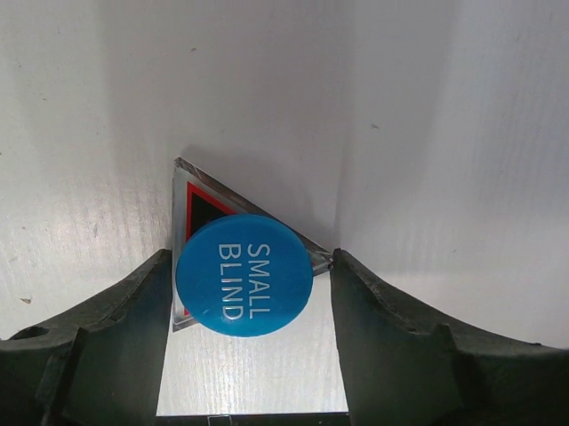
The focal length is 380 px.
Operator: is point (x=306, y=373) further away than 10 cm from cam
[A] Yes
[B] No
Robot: A
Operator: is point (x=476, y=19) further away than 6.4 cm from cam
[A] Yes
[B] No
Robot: A
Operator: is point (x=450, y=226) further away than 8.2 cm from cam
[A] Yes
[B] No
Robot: A
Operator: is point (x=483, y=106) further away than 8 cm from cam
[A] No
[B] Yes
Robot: B
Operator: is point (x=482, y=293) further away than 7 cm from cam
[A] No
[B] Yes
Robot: B
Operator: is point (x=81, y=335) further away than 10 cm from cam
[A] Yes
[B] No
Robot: B
